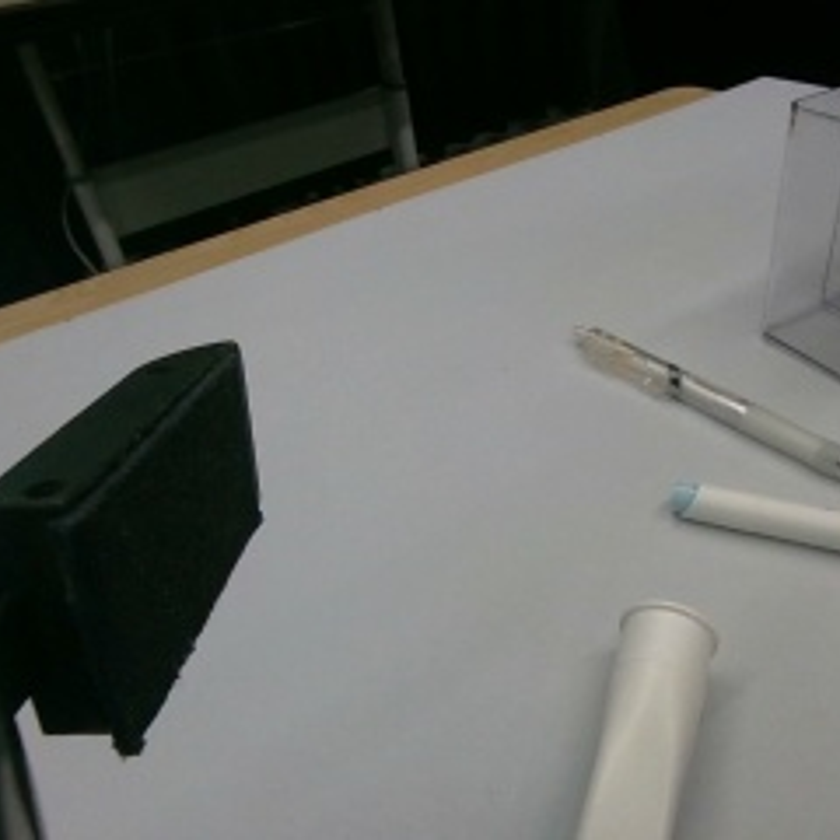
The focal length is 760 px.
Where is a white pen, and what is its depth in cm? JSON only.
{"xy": [624, 358], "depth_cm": 33.3}
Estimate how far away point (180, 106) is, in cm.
185.2
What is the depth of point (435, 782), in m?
0.20
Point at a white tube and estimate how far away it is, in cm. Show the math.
Pixel: (666, 649)
Opposite edges: (608, 717), (694, 735)
Size in the image = √((694 − 608)² + (735 − 717)²) = 88 px
Physical size ≈ 2.1 cm
Depth = focal length × physical size / size in the image = 760 × 2.1 / 88 = 18.1 cm
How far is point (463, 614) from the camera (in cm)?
24.0
